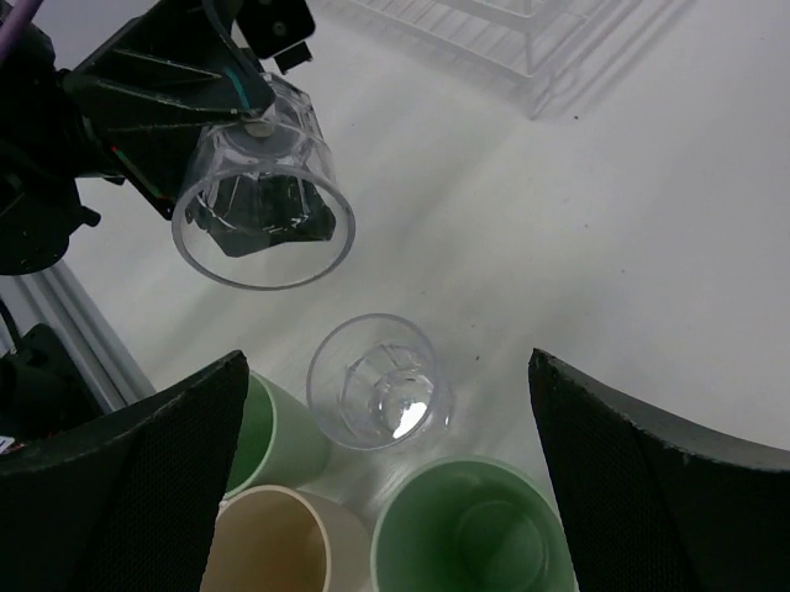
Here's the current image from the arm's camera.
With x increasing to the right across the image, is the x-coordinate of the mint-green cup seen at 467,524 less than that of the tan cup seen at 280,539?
no
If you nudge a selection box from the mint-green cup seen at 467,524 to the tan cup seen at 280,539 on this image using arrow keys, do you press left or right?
left
